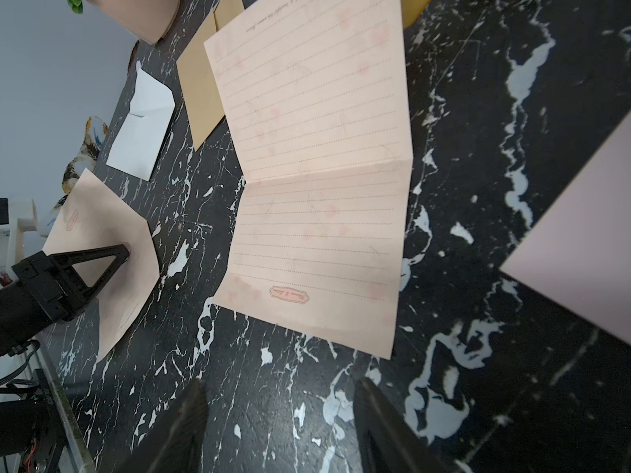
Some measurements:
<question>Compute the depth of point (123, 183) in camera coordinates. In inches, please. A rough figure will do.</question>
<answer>16 inches</answer>
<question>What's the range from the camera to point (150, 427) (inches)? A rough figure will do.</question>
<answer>9 inches</answer>
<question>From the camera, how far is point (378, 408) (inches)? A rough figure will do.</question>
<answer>3 inches</answer>
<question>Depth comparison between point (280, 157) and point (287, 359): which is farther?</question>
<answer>point (280, 157)</answer>
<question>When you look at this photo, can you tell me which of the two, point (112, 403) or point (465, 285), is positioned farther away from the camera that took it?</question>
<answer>point (112, 403)</answer>
